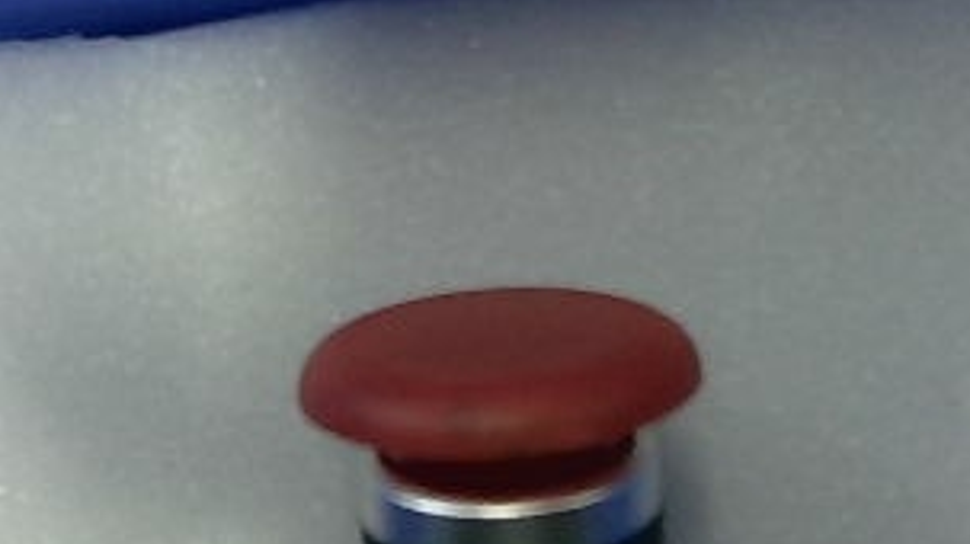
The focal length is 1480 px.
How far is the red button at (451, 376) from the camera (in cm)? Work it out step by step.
Actual span: about 4.4 cm
Opposite edges: (302, 376), (699, 376)
Span in the image = 699 - 302 = 397 px
Distance from the camera = focal length * actual span / span in the image = 1480 * 4.4 / 397 = 16.4 cm
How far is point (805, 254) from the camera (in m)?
0.190
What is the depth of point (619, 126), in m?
0.188
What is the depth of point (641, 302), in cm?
19.0
